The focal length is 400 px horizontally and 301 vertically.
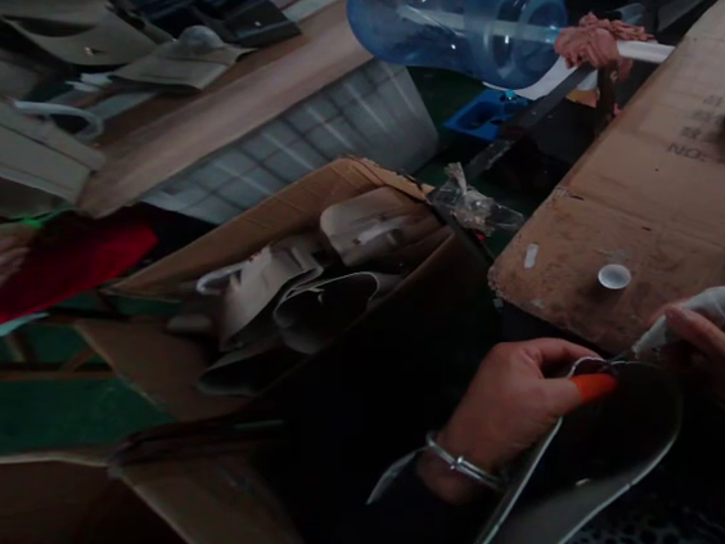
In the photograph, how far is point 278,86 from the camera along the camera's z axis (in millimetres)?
942

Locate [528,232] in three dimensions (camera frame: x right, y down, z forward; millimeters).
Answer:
(171, -49, 418)

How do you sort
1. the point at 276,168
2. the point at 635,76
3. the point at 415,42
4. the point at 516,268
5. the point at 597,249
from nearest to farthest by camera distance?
1. the point at 597,249
2. the point at 516,268
3. the point at 635,76
4. the point at 415,42
5. the point at 276,168

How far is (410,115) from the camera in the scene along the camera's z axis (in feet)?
3.759

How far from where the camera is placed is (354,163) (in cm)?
104.0

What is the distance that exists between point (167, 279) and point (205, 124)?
489mm

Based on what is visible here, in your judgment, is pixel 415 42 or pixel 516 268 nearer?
pixel 516 268

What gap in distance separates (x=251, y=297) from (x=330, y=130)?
53.3 centimetres

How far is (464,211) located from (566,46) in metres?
0.422

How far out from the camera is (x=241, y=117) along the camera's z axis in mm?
923

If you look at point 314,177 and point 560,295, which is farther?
point 314,177

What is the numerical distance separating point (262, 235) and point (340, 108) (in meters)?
0.458

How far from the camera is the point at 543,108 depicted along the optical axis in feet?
1.654

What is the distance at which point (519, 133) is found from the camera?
492mm

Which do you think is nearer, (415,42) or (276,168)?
(415,42)

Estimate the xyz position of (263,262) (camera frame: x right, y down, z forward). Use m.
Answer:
(-0.200, -0.037, 1.071)

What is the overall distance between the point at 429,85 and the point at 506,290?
5.245 feet

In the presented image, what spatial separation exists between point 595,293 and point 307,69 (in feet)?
3.076

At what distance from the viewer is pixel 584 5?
1124 mm

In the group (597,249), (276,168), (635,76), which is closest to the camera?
(597,249)

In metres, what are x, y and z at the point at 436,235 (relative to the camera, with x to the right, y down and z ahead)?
(0.155, -0.099, 0.937)

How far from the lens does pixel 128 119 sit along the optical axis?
44.99 inches

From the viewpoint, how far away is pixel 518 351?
306 millimetres
